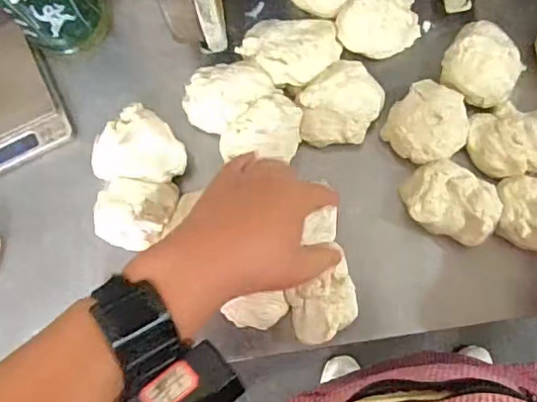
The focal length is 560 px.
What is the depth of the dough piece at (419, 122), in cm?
48.9
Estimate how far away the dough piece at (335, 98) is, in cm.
49.5
